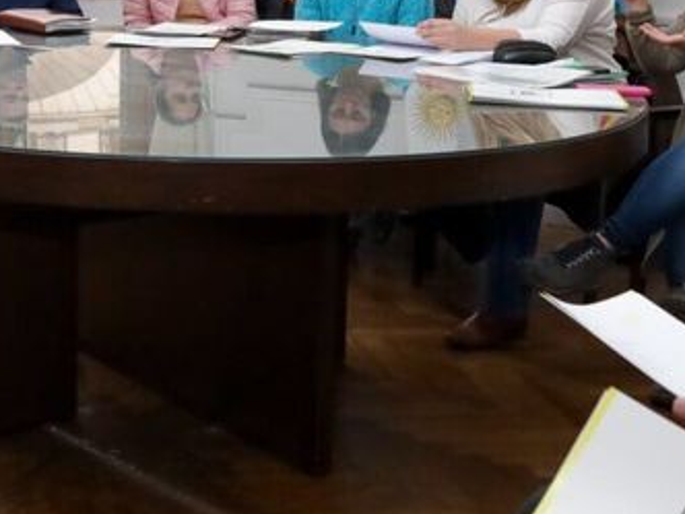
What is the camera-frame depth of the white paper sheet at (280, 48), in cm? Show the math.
Edges: (231, 47), (342, 47)
True size parallel to the image plane: about 26.9 cm
Size in the image = 342 - 231 = 111 px
Focal length: about 1510 px
Distance from the camera = focal length * true size / size in the image = 1510 * 26.9 / 111 = 365.9 cm
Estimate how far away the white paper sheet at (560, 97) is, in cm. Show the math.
Edges: (468, 94), (632, 99)
True size parallel to the image plane: about 30.4 cm
Size in the image = sqrt((632 - 468)^2 + (99 - 94)^2) = 164 px
Distance from the camera = focal length * true size / size in the image = 1510 * 30.4 / 164 = 279.9 cm
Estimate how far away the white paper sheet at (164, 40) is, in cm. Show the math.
Edges: (109, 38), (219, 43)
True size parallel to the image plane: about 27.8 cm
Size in the image = sqrt((219 - 109)^2 + (43 - 38)^2) = 110 px
Distance from the camera = focal length * true size / size in the image = 1510 * 27.8 / 110 = 381.6 cm
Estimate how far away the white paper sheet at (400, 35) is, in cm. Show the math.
Edges: (360, 23), (431, 48)
True size parallel to the image plane: about 19.4 cm
Size in the image = sqrt((431 - 360)^2 + (48 - 23)^2) = 75 px
Distance from the camera = focal length * true size / size in the image = 1510 * 19.4 / 75 = 390.6 cm
